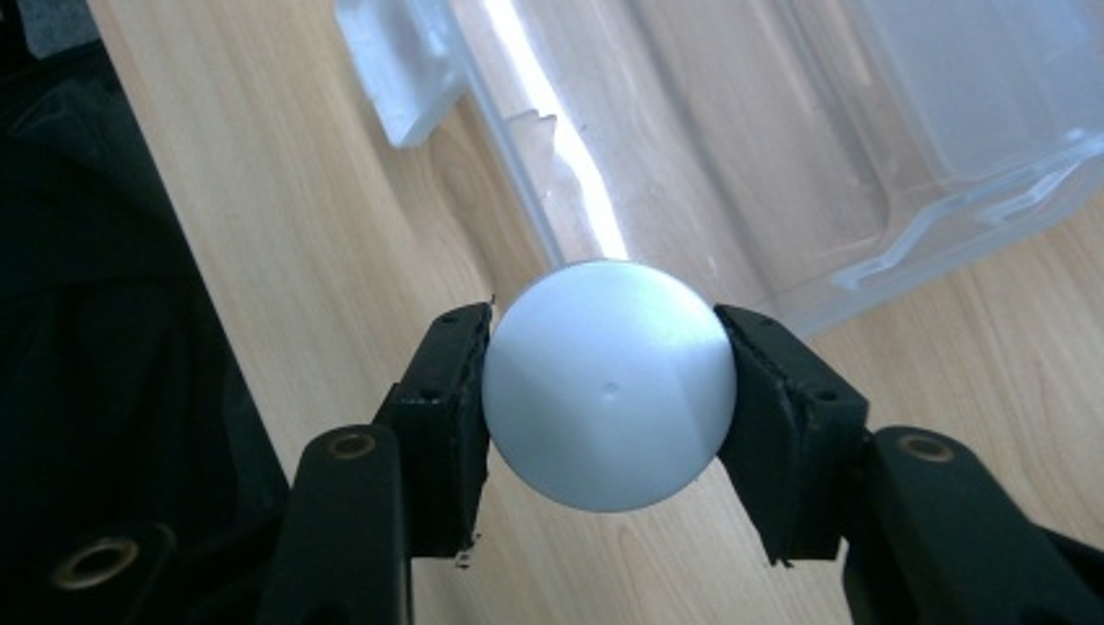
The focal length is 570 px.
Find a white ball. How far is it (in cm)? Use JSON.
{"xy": [610, 368], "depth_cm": 8.6}
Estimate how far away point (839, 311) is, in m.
0.279
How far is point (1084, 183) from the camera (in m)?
0.288
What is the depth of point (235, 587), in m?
0.061
